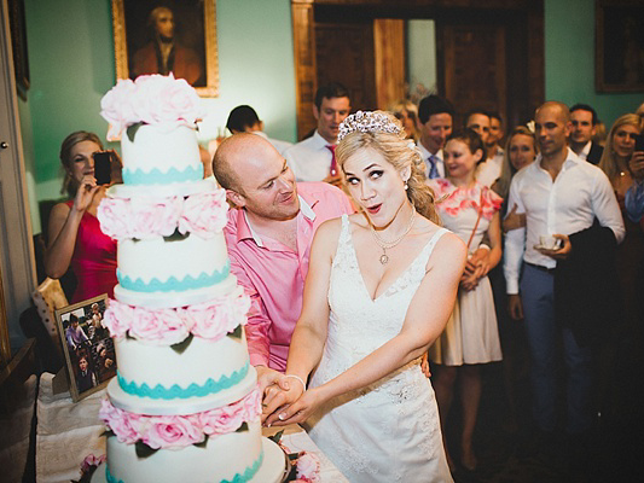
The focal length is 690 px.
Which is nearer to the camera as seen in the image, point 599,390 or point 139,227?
point 139,227

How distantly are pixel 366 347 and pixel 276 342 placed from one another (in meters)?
0.56

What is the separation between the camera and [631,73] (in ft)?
24.5

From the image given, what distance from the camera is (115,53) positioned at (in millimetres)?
5963

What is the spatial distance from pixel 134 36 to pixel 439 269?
4.69 m

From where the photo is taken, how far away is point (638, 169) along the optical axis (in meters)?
3.87

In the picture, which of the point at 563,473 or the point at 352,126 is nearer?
the point at 352,126

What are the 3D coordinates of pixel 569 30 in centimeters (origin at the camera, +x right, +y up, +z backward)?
(263, 224, -731)

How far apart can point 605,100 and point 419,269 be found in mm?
6100

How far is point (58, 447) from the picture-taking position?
2.16m

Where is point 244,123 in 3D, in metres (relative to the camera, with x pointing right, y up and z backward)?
(-0.57, 0.87, -5.15)

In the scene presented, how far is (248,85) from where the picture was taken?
638cm

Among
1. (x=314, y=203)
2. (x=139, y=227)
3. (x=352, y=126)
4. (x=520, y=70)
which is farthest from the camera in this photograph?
(x=520, y=70)

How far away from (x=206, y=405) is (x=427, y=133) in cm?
352

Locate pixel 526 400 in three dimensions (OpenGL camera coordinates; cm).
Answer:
(139, -108, -467)

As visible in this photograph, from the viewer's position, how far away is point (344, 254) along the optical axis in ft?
8.01

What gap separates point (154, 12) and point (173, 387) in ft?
17.2

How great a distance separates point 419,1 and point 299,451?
5.72 meters

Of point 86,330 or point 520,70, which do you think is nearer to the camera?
point 86,330

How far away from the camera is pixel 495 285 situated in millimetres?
4519

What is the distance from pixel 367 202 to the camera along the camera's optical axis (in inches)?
88.9

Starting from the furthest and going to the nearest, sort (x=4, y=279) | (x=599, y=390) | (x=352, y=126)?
(x=599, y=390) → (x=4, y=279) → (x=352, y=126)

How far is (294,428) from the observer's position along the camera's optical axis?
227 centimetres
